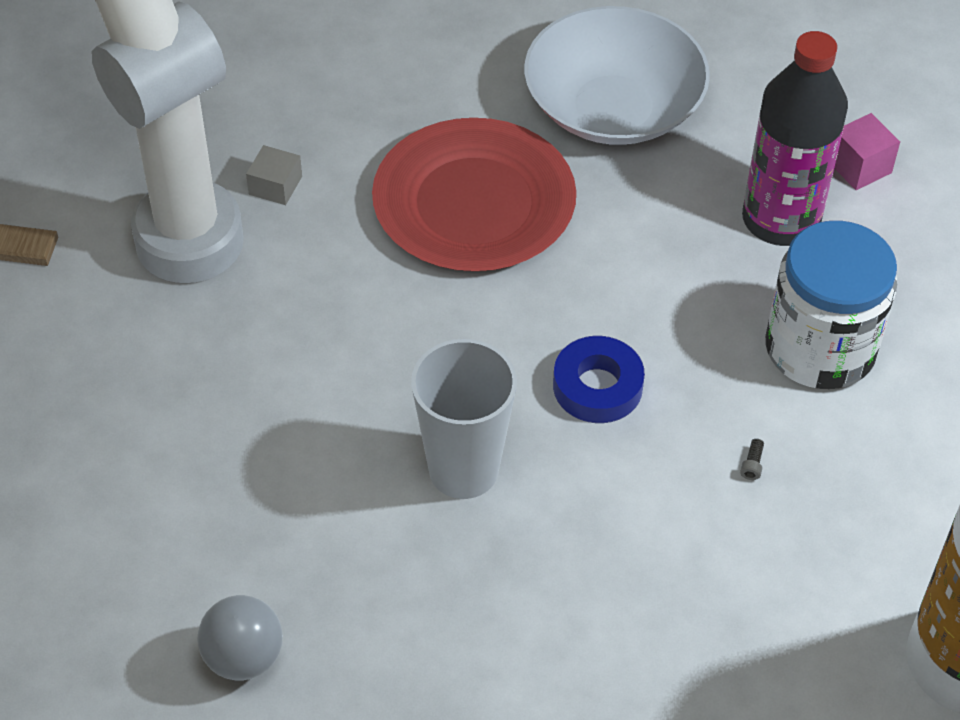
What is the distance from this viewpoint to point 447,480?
1.37 meters

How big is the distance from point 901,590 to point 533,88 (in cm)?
51.8

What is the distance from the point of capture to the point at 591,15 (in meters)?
1.63

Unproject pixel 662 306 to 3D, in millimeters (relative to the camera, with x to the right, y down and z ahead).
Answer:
(142, -42, 1496)

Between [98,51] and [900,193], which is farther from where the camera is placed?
[900,193]

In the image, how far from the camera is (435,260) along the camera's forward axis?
1503 mm

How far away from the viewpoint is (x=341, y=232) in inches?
60.55

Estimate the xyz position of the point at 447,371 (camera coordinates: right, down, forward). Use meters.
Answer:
(-0.023, 0.008, 1.353)

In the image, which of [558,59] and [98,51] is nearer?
[98,51]

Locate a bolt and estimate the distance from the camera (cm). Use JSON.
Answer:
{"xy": [753, 461], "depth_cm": 139.1}

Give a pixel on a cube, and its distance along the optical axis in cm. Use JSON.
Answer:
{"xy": [866, 152], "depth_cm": 154.4}

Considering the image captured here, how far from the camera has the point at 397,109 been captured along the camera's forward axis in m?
1.62

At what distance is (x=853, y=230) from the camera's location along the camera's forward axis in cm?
140.4

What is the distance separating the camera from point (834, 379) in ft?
4.70

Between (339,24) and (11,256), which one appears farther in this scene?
(339,24)

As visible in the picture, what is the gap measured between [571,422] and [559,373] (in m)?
0.04

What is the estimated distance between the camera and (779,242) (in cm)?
153.1

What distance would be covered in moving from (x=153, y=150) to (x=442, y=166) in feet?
0.88

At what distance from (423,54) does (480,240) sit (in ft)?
0.72
